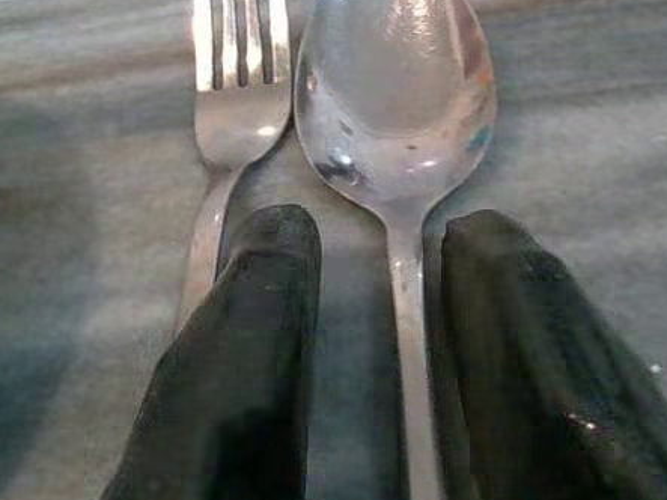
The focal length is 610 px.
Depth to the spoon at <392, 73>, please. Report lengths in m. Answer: 0.121 meters from the camera.
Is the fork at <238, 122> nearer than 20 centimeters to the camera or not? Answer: Yes
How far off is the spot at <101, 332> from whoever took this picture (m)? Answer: Somewhere near 0.101 meters.
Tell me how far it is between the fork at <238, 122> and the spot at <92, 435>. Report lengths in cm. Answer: Roughly 6.3 centimeters in a straight line.
